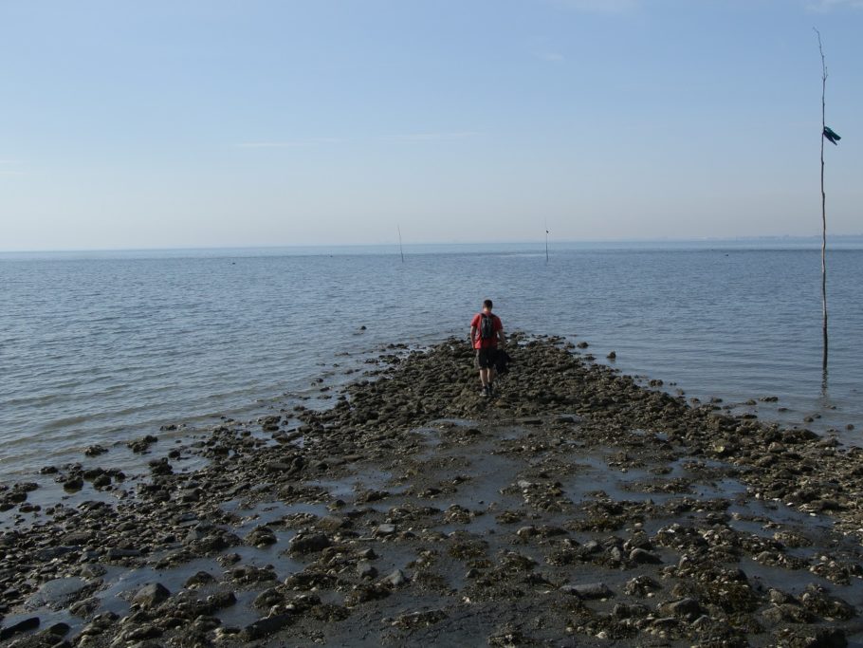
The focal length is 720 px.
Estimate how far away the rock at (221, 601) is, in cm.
875.0
